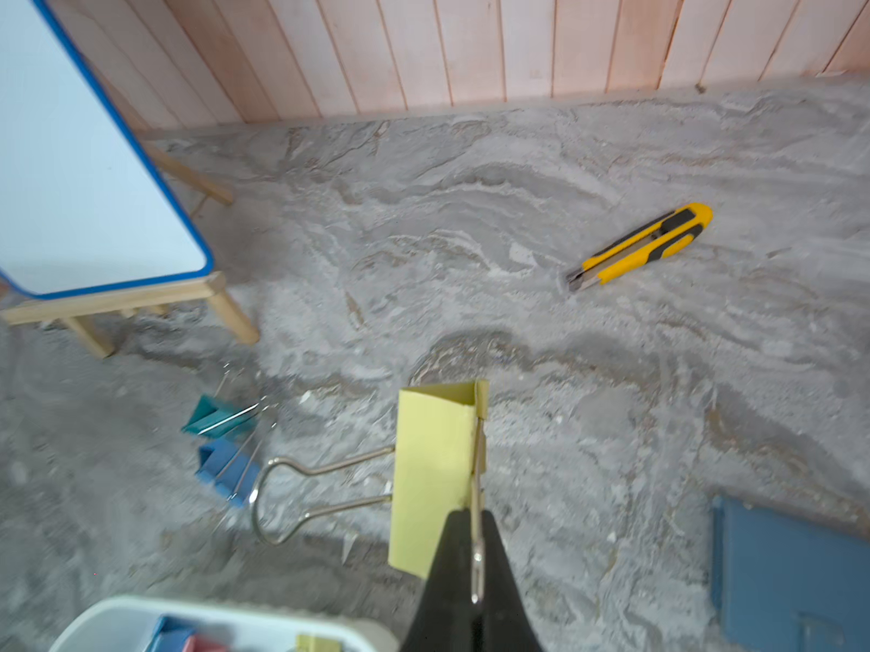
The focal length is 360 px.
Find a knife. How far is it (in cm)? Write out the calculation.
Position in the image: (643, 246)
Edge pixels: (567, 287), (712, 211)
Size in pixels = sqrt((712 - 567)**2 + (287 - 211)**2) = 164 px
Actual size ~ 15.6 cm
Depth = focal length * actual size / size in pixels = 360 * 15.6 / 164 = 34.2 cm
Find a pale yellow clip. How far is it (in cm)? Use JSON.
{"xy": [434, 480], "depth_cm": 10.7}
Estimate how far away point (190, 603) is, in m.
0.237
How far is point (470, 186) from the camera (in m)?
0.446
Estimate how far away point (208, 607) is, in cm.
23.4
